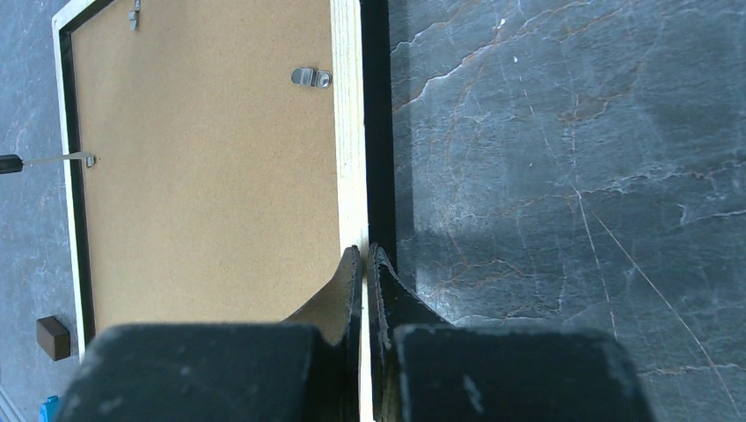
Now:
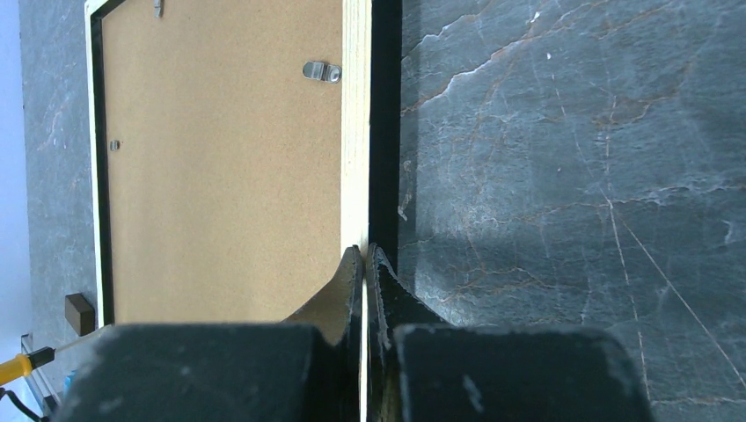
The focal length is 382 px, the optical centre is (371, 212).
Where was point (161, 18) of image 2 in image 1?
[137, 30]
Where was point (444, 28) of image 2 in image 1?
[417, 35]
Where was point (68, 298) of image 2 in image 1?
[39, 322]
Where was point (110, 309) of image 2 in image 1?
[90, 333]
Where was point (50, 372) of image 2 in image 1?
[21, 402]
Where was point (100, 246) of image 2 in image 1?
[75, 265]
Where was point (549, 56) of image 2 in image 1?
[516, 59]
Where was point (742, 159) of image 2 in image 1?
[690, 148]
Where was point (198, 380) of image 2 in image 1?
on the gripper
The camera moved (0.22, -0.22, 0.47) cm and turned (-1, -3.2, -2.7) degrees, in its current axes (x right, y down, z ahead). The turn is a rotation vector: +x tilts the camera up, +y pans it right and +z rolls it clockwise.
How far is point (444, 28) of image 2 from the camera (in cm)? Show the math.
In image 1: (417, 35)
Lens distortion: small
With the camera's turn undone = (417, 35) rotated by (1, 3.2, 2.7) degrees = (448, 28)
Shift in x = 448 - 444 = 4 px, too small to triangulate
Estimated depth: about 14.6 cm
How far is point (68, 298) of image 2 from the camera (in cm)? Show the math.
In image 1: (39, 322)
Lens distortion: small
With the camera's turn undone = (39, 322) rotated by (1, 3.2, 2.7) degrees = (72, 296)
Shift in x = 72 - 68 = 4 px, too small to triangulate
Estimated depth: about 46.0 cm
